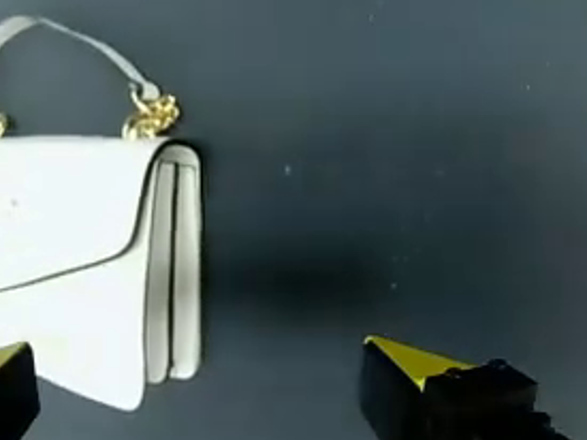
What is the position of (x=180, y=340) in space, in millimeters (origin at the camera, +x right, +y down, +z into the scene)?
(-58, 66, 231)

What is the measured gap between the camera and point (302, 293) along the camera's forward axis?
228 mm

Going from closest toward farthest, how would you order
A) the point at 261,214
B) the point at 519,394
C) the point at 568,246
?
the point at 519,394 < the point at 568,246 < the point at 261,214

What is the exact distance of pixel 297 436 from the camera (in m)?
0.234

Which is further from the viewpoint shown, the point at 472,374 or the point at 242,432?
the point at 242,432

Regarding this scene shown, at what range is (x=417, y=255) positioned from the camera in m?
0.210

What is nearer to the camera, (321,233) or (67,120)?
(321,233)

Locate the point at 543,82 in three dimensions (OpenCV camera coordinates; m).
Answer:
(0.122, -0.060, 0.185)

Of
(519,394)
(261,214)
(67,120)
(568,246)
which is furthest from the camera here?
(67,120)

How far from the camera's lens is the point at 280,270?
23.0 centimetres

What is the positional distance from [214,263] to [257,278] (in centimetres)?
2.5

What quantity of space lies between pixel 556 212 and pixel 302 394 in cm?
15.7

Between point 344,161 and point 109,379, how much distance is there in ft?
0.509

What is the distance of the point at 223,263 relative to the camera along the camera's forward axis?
23.9 cm

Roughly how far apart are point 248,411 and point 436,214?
14.7cm

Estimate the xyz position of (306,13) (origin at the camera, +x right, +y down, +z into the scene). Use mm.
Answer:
(10, -104, 215)

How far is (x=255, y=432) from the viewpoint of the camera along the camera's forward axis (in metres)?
0.242

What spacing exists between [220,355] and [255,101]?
0.459ft

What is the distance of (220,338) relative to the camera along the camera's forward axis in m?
0.244

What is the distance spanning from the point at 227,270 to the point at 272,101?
91mm

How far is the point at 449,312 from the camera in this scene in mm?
207

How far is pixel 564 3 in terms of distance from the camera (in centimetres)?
17.7

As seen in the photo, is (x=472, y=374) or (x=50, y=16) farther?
(x=50, y=16)
